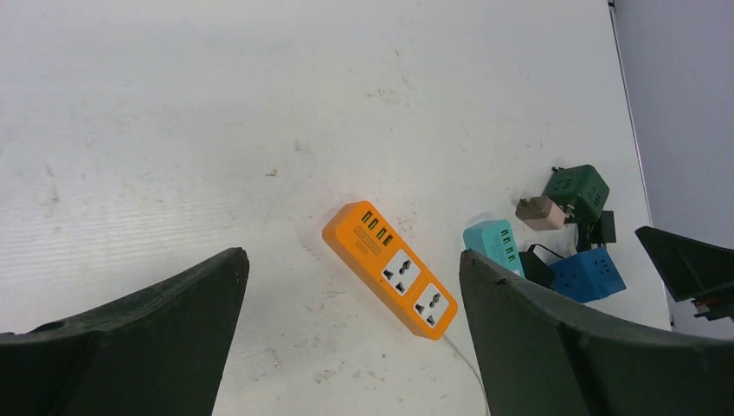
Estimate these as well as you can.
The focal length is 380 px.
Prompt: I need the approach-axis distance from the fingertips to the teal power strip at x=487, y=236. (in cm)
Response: Estimated 16.9 cm.

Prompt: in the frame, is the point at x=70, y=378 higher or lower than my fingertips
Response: In the frame, the point at x=70, y=378 appears lower than the fingertips.

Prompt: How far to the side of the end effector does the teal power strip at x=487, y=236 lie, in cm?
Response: Best guess: 14.2 cm to the right.

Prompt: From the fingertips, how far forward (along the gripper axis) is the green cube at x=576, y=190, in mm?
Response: That'd be 247 mm.

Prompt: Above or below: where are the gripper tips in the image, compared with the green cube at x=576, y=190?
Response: The gripper tips appear below the green cube at x=576, y=190 in the image.

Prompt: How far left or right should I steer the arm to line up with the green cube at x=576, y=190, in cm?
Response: Should be 27.5 cm to the right.

